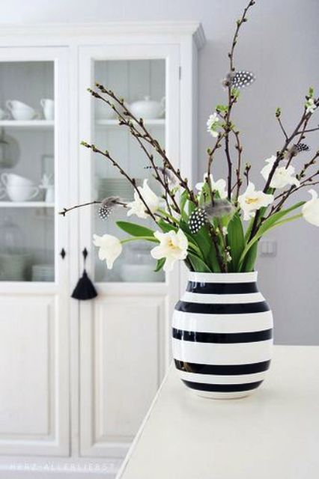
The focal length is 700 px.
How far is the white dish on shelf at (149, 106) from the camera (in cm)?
298.4
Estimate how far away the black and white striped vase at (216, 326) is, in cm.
122.6
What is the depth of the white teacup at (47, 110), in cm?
301.6
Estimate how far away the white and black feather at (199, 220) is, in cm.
113.0
